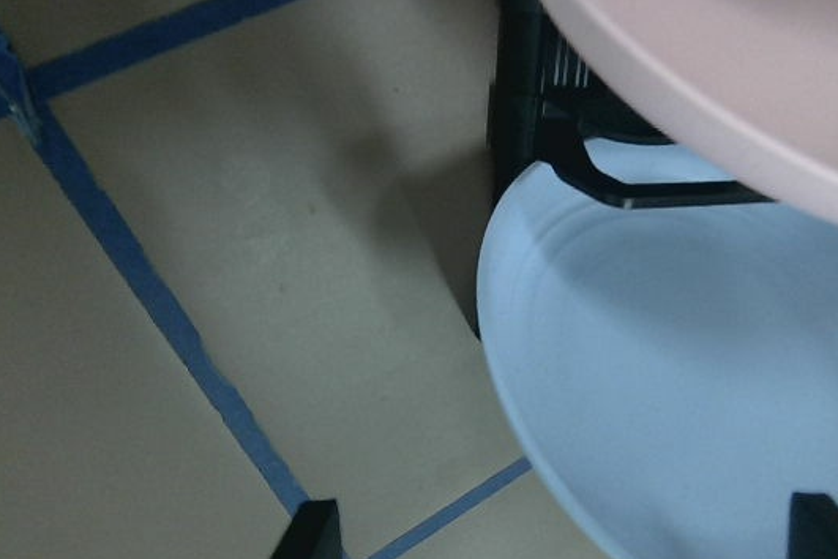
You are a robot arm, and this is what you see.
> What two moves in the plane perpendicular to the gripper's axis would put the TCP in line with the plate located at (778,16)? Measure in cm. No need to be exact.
Move 8 cm right and 13 cm up.
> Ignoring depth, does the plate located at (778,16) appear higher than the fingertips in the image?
Yes.
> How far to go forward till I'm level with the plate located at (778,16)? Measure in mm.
It's 104 mm.
